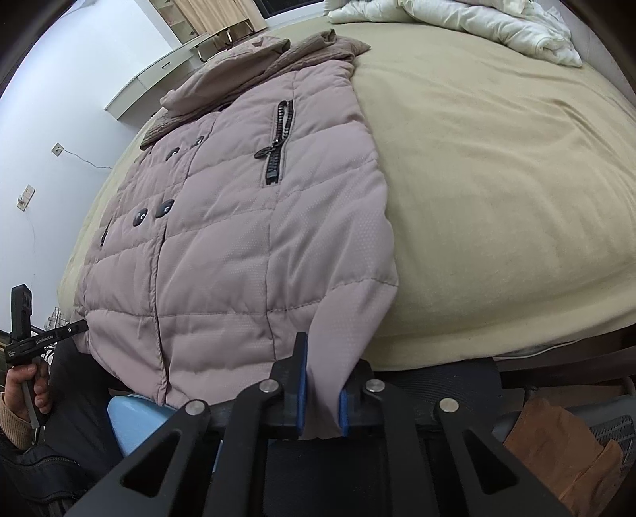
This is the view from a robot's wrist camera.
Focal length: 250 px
The spot at pixel column 343, row 170 is how far from the camera? Give it in meters. Use a full sentence. -> The camera is separated from the spot at pixel column 343, row 170 by 0.152 m.
Could you check which is nearer to the camera, the spot at pixel column 390, row 372 or the spot at pixel column 268, row 132? Use a full sentence. -> Comparing the spot at pixel column 390, row 372 and the spot at pixel column 268, row 132, the smaller distance from the camera belongs to the spot at pixel column 390, row 372.
From the camera, how far is the spot at pixel column 206, row 334? Give it in meters. Use a full sentence. -> In this image, the depth of the spot at pixel column 206, row 334 is roughly 0.157 m.
